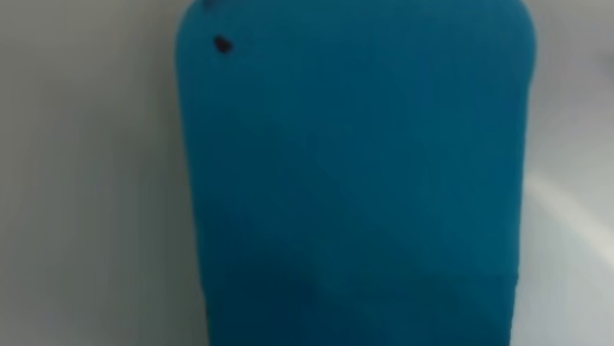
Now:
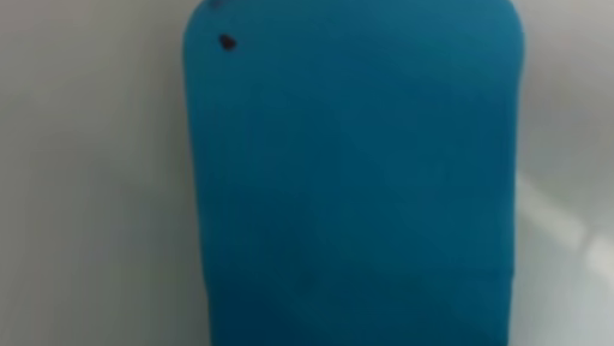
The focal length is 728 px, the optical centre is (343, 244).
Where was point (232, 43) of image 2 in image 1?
moved
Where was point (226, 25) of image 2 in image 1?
moved
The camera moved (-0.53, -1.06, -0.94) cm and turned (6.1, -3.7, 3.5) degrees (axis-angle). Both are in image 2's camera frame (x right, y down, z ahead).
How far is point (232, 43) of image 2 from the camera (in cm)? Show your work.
Match in image 1: it moved, so can't triangulate
Depth ≈ 10.6 cm
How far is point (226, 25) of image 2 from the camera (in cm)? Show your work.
Match in image 1: it moved, so can't triangulate
Depth ≈ 10.4 cm
